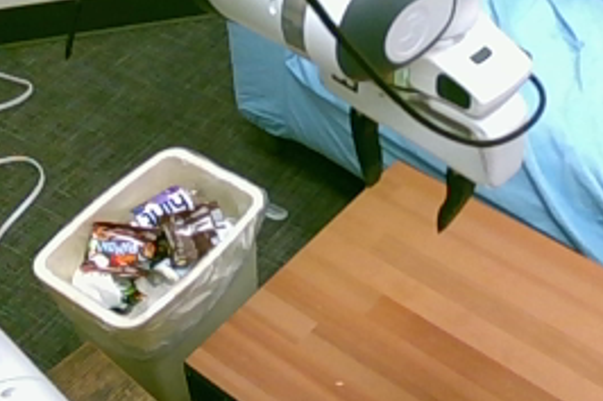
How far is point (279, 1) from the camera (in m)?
0.569
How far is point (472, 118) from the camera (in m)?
0.664
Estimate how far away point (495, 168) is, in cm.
68.7
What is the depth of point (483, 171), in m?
0.700
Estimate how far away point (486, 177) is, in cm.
70.3
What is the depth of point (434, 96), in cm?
67.9
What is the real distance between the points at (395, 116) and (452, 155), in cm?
6.2
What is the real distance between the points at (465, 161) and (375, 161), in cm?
13.5
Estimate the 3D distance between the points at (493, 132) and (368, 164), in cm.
19.0
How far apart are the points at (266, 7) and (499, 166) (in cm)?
22.7
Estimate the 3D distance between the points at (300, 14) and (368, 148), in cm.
27.0
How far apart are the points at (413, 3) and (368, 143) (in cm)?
27.0
